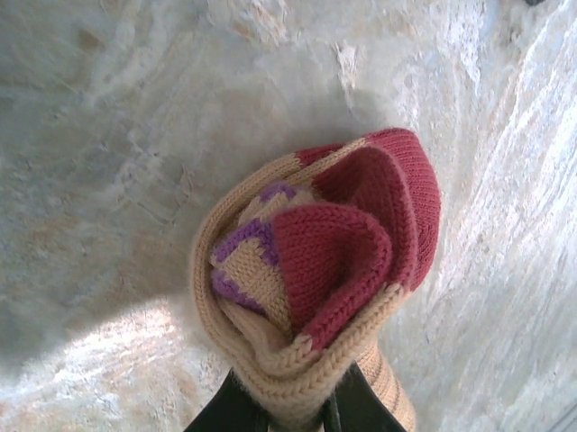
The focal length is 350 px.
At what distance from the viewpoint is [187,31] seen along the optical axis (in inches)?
3.57

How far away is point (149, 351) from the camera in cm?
10.6

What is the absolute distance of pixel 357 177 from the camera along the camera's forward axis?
0.106 metres

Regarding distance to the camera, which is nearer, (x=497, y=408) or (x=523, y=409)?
(x=497, y=408)

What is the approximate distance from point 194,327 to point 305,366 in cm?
5.6

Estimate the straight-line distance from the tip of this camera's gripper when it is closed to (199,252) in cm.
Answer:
3.6

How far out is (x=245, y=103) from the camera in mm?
104

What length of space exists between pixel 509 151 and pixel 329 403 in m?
0.196

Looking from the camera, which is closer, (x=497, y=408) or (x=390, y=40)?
(x=390, y=40)

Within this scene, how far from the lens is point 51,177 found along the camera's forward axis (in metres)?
0.082

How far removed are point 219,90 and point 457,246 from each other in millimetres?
154

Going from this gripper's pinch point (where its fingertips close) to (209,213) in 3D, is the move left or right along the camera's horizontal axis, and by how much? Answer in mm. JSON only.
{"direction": "left", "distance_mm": 25}

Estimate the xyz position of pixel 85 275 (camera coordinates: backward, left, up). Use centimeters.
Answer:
(-9.1, 5.3, -1.5)

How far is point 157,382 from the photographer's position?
111 millimetres

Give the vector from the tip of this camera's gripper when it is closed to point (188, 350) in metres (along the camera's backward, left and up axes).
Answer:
(-0.019, 0.033, -0.010)

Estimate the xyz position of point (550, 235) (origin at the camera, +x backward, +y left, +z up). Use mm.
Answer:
(-264, -198, -13)

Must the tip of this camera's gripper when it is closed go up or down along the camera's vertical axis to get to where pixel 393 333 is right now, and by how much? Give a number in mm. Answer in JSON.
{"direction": "down", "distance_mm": 25}

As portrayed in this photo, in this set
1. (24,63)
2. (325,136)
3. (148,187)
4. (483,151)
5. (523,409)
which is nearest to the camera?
(24,63)

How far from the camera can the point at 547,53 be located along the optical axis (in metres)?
0.195

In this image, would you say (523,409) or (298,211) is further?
(523,409)

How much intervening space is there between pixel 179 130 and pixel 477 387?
0.906ft

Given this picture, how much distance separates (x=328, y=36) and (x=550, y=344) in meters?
0.365

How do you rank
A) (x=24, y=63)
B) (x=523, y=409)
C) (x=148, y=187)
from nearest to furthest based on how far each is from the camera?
1. (x=24, y=63)
2. (x=148, y=187)
3. (x=523, y=409)

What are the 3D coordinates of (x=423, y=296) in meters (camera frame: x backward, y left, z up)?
(-0.184, -0.071, -0.041)

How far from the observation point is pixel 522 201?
22.3cm

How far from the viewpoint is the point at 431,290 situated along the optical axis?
18.8cm

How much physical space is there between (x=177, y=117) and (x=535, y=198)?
23.9 cm
